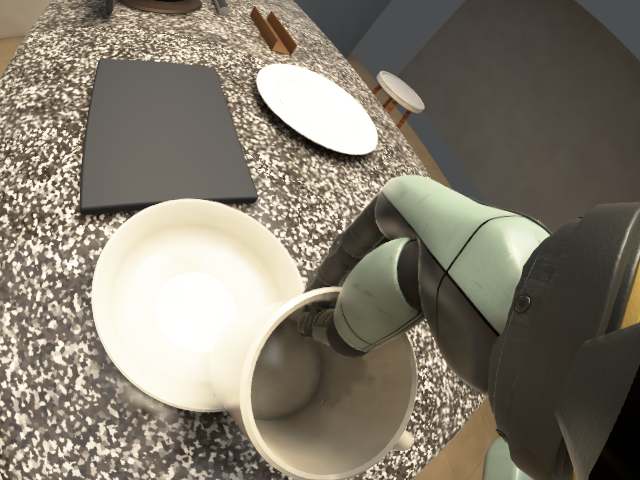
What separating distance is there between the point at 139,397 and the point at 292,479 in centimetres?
15.1

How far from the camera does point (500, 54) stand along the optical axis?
3.102 m

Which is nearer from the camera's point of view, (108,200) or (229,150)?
(108,200)

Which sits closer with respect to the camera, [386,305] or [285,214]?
[386,305]

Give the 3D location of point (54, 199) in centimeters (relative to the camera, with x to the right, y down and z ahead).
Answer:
(-26.3, -4.0, 22.0)

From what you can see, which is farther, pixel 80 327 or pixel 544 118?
pixel 544 118

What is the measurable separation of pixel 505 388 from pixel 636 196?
13.436ft

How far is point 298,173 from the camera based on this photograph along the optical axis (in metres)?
0.423

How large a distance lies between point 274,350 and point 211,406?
0.061m

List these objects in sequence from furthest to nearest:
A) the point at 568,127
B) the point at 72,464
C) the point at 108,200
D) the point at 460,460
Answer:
1. the point at 568,127
2. the point at 460,460
3. the point at 108,200
4. the point at 72,464

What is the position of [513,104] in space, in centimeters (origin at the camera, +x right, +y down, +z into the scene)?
(252.4, -176.7, 314.5)

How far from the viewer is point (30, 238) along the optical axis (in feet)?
0.626

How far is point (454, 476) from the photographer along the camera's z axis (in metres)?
1.327

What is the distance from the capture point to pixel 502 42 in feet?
9.930

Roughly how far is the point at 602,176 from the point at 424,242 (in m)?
4.042

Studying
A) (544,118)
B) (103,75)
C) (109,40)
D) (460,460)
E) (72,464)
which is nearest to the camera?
(72,464)

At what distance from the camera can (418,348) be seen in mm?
374

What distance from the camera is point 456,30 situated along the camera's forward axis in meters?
3.505

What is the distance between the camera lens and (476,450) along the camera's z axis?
1509 mm

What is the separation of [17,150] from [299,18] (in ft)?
3.160

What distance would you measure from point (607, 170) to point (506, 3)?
8.686 feet

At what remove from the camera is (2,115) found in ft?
0.674

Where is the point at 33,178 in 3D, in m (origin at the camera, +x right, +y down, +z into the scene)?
(-0.297, -0.064, 0.212)
